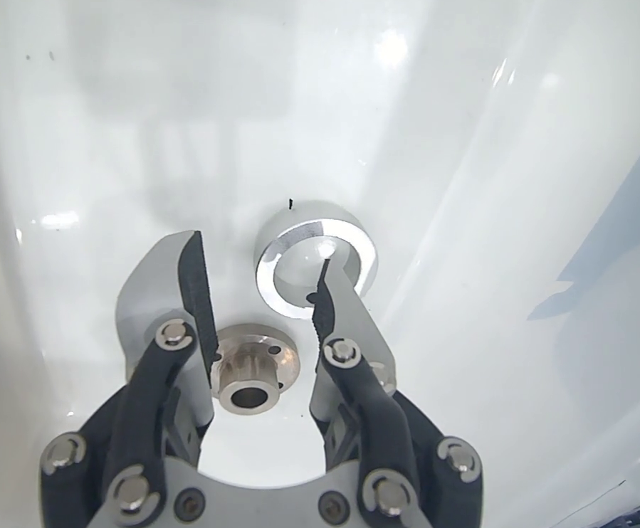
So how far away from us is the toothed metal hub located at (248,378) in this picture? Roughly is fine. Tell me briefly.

The range from the camera to the toothed metal hub located at (248,378) is 6 inches.

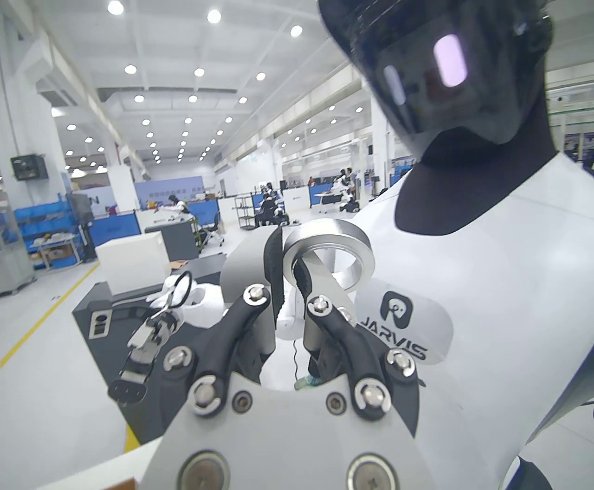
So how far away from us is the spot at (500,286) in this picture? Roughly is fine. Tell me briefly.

The range from the camera to the spot at (500,286) is 6 inches.

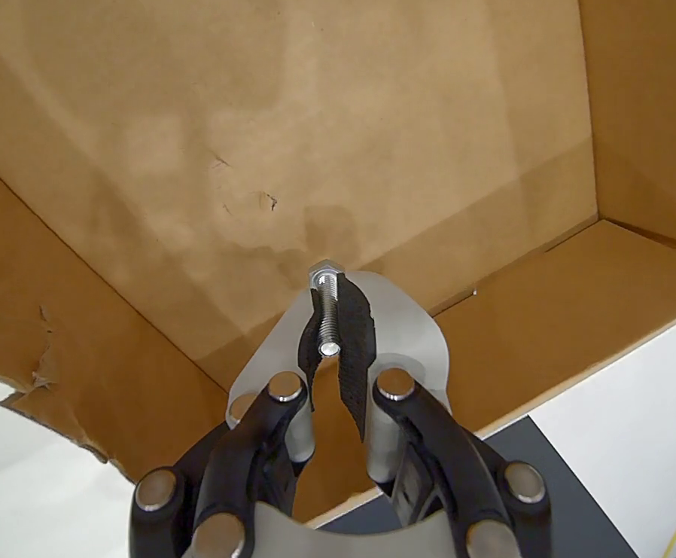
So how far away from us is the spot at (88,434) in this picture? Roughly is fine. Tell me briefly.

The range from the camera to the spot at (88,434) is 4 inches.

